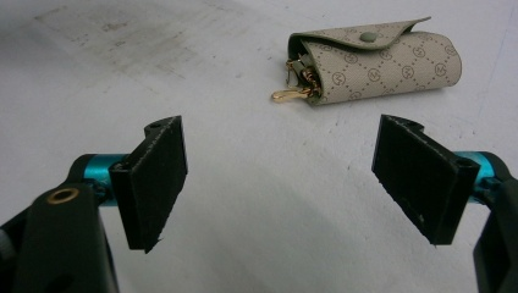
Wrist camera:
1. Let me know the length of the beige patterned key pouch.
About 0.114 m.
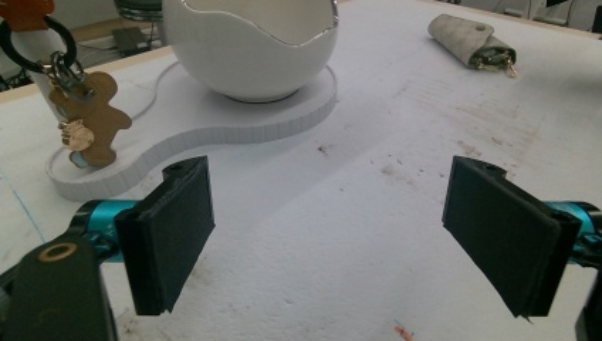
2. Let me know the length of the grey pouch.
About 0.105 m.
